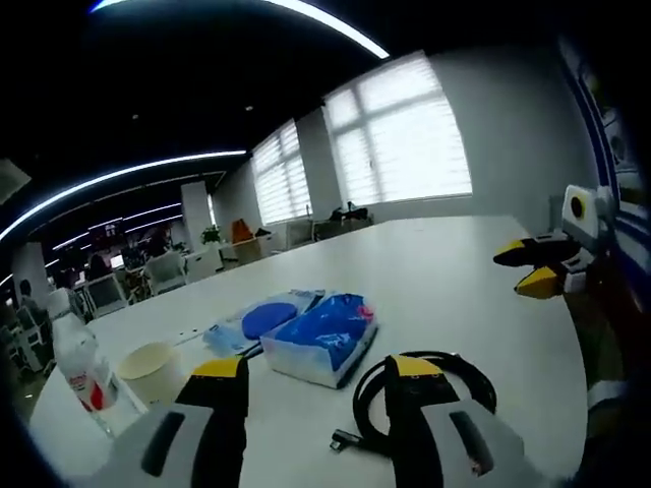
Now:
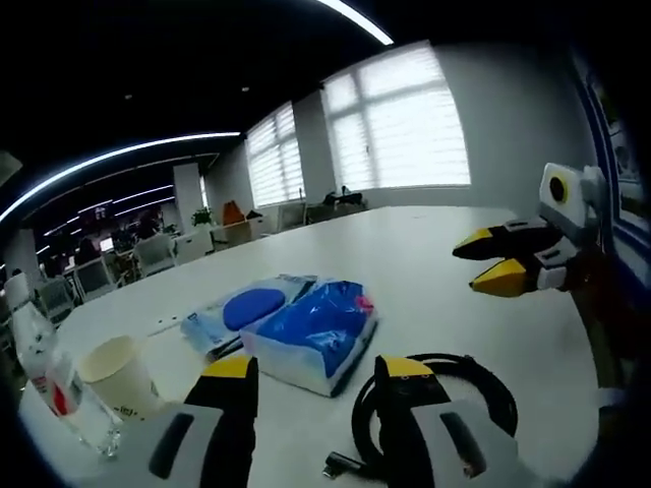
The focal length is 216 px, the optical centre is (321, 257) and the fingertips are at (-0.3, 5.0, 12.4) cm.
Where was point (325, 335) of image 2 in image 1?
[332, 337]
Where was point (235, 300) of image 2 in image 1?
[252, 313]
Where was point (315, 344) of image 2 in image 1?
[323, 343]
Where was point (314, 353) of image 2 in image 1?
[322, 351]
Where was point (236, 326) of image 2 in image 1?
[254, 335]
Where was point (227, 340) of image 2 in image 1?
[247, 346]
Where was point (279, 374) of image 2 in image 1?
[293, 372]
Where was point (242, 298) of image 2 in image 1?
[258, 311]
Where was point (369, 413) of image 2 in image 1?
[369, 399]
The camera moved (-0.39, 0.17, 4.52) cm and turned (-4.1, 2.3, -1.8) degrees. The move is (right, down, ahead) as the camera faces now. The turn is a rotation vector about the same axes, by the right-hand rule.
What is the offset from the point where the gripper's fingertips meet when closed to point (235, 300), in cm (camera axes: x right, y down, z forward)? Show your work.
Match in image 1: (252, 313)
Lens distortion: small
Without the rotation = (252, 313) rotated by (4.1, -2.3, 1.8) degrees = (242, 295)
Parallax in x = 242 - 235 = 7 px, too small to triangulate
Estimated depth ≈ 33.6 cm
Right of the camera ≈ -14.3 cm
Down from the camera ≈ 7.1 cm
From the fingertips = (right, down, depth) - fingertips = (-14.3, 7.1, 33.6) - (-0.3, 5.0, 12.4) = (-14.0, 2.1, 21.2) cm
Is that point where the fingertips would close? no
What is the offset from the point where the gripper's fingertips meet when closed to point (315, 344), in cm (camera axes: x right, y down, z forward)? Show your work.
Match in image 1: (323, 343)
Lens distortion: too large to triangulate
Estimated depth ≈ 16.4 cm
Right of the camera ≈ -0.4 cm
Down from the camera ≈ 7.0 cm
From the fingertips = (right, down, depth) - fingertips = (-0.4, 7.0, 16.4) - (-0.3, 5.0, 12.4) = (-0.1, 2.0, 4.0) cm
Is that point where the fingertips would close? no
